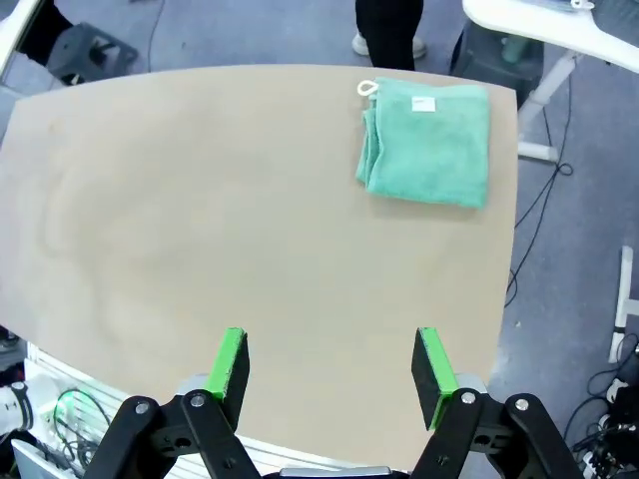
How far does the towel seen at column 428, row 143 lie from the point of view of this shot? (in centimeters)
In camera coordinates, the towel seen at column 428, row 143 has a depth of 46 cm.
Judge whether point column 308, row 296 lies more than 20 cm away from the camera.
Yep
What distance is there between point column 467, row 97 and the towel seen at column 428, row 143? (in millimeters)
Point column 467, row 97 and the towel seen at column 428, row 143 are 94 mm apart.
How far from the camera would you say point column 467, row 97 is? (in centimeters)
From the viewpoint of this photo, point column 467, row 97 is 45 cm away.
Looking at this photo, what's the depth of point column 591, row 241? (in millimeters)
Seen from the camera, point column 591, row 241 lies at a depth of 1209 mm.
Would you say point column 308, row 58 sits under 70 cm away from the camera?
Nope
